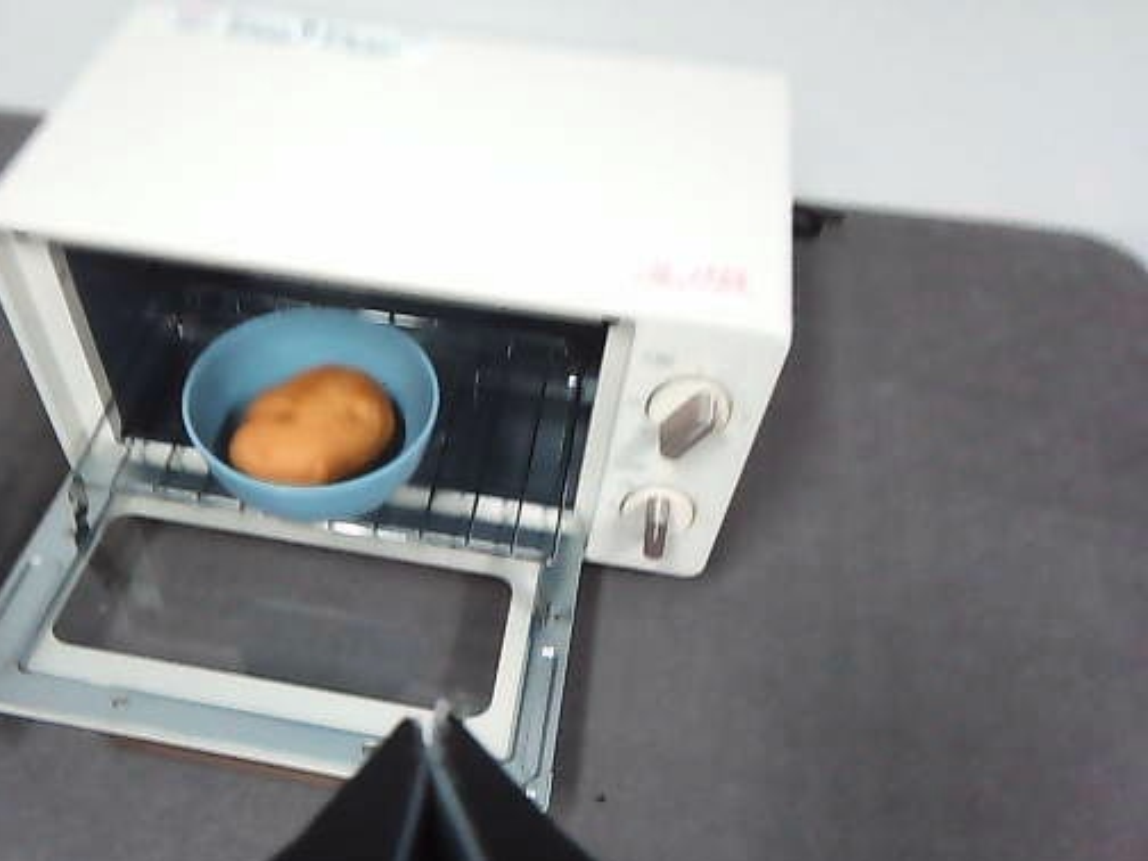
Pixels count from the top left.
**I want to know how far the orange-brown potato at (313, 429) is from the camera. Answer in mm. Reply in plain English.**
The orange-brown potato at (313, 429) lies at roughly 471 mm from the camera.

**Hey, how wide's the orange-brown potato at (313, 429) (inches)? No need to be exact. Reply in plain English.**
The estimated width of the orange-brown potato at (313, 429) is 3 in.

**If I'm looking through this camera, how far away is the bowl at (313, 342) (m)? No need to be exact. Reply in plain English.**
The z-distance from the camera to the bowl at (313, 342) is 0.52 m.

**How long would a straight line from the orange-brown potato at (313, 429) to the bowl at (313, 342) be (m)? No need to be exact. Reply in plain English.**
The bowl at (313, 342) lies at a distance from the orange-brown potato at (313, 429) of about 0.07 m.

